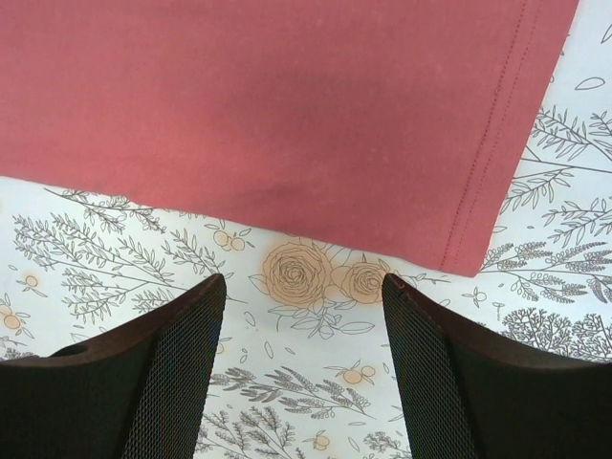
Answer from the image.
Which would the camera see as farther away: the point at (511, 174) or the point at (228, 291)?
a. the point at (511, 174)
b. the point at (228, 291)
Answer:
b
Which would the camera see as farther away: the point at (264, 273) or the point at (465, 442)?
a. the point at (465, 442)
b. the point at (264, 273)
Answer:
b
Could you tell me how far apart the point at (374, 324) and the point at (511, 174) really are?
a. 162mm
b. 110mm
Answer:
b
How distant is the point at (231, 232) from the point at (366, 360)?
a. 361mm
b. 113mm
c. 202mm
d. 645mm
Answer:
b
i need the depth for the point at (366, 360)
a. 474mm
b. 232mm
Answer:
b
